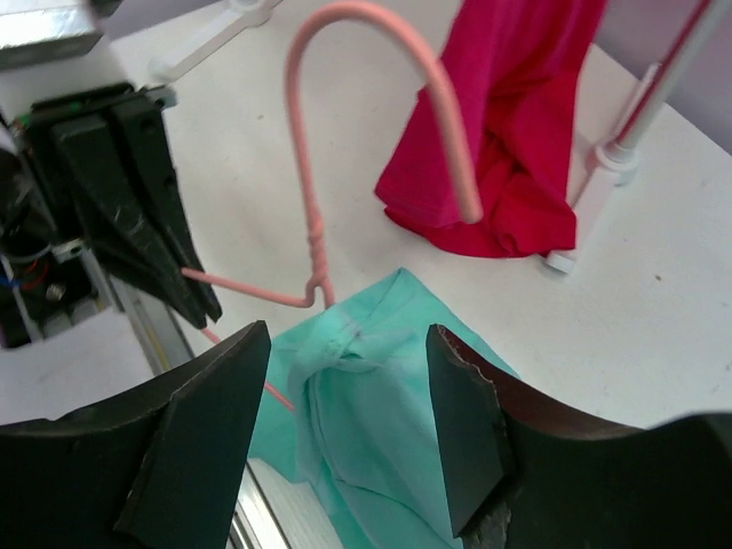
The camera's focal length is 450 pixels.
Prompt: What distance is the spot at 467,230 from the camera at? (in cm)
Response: 50.8 cm.

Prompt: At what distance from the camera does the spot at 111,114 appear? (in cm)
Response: 21.8 cm.

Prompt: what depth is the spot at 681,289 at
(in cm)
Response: 49.9 cm.

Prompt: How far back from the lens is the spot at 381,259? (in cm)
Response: 51.2 cm.

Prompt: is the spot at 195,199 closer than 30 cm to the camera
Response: No.

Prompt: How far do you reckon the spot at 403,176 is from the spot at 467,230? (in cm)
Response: 17.4 cm.

